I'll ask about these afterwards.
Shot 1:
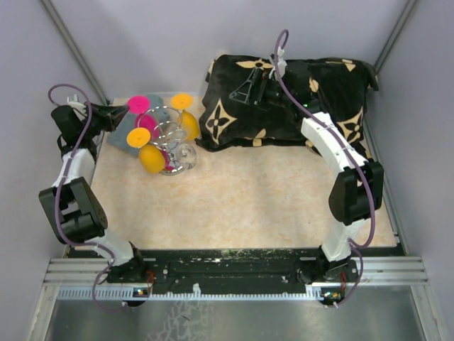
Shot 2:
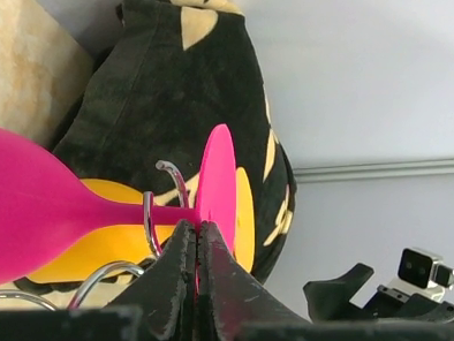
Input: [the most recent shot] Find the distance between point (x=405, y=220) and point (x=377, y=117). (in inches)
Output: Approximately 12.1 inches.
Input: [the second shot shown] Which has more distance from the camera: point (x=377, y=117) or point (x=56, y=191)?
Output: Point (x=377, y=117) lies farther out.
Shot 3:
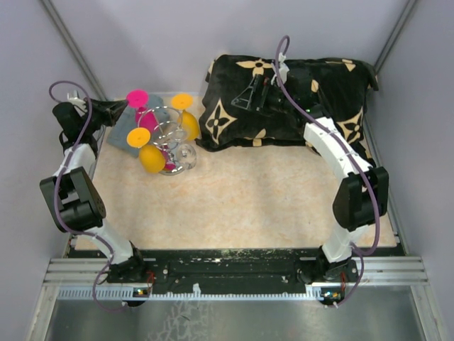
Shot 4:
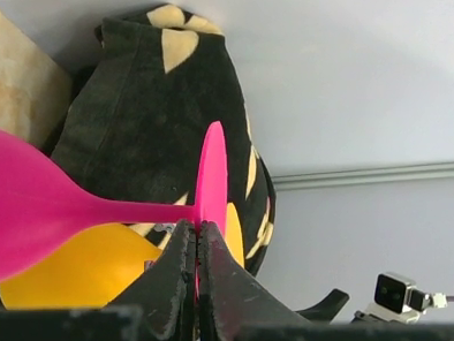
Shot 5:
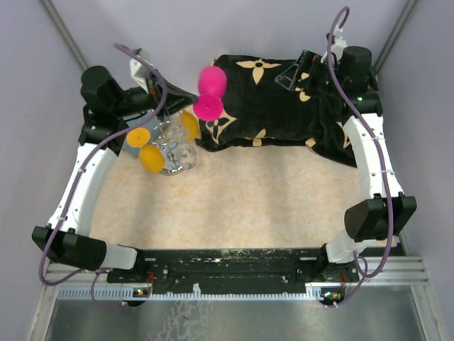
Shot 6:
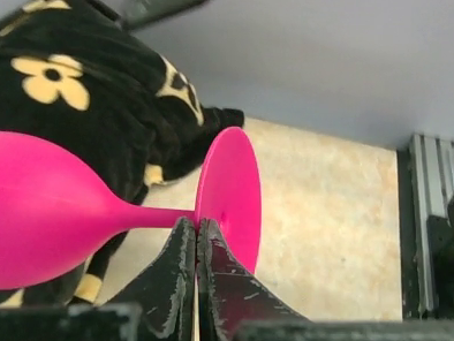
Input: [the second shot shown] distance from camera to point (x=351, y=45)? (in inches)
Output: Depth: 24.6 inches.
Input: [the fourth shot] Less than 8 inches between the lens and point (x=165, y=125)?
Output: No.
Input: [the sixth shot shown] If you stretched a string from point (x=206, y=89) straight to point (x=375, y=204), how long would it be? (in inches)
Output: ~16.2 inches
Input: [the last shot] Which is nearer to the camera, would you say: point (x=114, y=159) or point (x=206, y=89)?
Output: Pretty sure it's point (x=114, y=159).
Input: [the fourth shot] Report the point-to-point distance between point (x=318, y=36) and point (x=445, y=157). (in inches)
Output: Approximately 23.0 inches.
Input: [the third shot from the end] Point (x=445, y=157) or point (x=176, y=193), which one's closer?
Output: The nearer one is point (x=176, y=193).
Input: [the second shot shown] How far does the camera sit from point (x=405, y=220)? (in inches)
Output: The camera is 40.6 inches from point (x=405, y=220).
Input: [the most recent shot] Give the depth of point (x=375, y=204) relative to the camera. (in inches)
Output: I'd estimate 30.3 inches.
